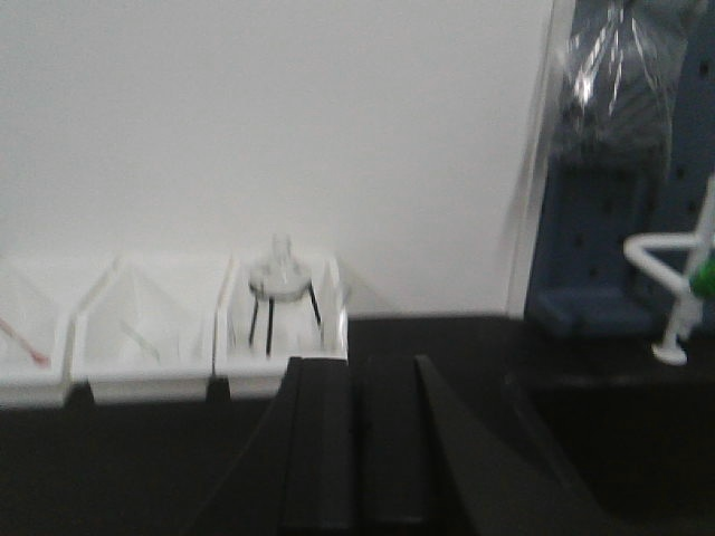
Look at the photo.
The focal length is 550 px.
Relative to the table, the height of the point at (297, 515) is 14.6 inches.
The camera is 16.9 inches above the table.
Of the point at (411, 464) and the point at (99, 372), the point at (99, 372) is lower.
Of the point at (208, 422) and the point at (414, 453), the point at (208, 422) is lower.
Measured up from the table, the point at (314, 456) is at 14.6 inches.
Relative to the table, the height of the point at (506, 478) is 14.7 inches.
